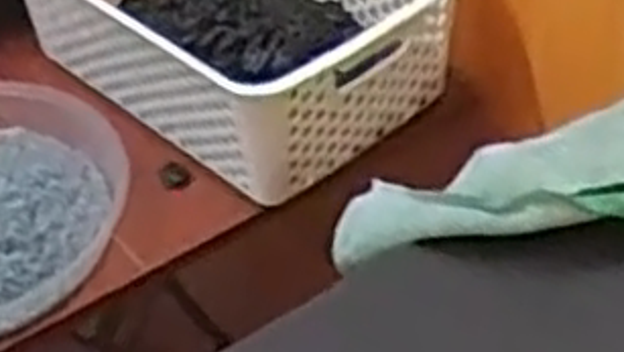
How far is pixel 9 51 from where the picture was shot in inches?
40.16

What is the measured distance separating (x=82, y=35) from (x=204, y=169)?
0.139 metres

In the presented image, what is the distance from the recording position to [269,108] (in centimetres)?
80.4

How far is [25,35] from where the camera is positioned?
1014 millimetres

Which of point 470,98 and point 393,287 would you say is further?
point 470,98

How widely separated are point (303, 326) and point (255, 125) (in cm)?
31.9

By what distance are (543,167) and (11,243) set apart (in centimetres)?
41.0

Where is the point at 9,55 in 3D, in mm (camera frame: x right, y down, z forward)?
(-236, -93, 1020)

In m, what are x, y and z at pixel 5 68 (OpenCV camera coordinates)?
(-0.241, -0.085, 1.027)

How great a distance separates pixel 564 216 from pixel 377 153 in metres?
0.399

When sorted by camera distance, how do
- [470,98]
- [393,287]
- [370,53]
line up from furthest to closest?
[470,98] > [370,53] > [393,287]

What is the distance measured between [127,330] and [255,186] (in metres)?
0.212

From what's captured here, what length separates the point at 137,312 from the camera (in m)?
1.001

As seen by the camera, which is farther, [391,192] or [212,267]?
[212,267]

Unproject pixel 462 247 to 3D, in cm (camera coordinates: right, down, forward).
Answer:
(6.1, 2.9, 53.5)

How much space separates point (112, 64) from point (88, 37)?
0.026 metres

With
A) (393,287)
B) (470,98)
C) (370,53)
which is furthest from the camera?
(470,98)

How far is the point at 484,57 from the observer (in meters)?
0.951

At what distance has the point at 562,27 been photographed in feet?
2.770

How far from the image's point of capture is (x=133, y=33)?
0.869 meters

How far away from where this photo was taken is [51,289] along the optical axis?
0.814 meters

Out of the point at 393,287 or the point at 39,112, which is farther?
the point at 39,112

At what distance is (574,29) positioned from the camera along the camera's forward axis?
835 millimetres
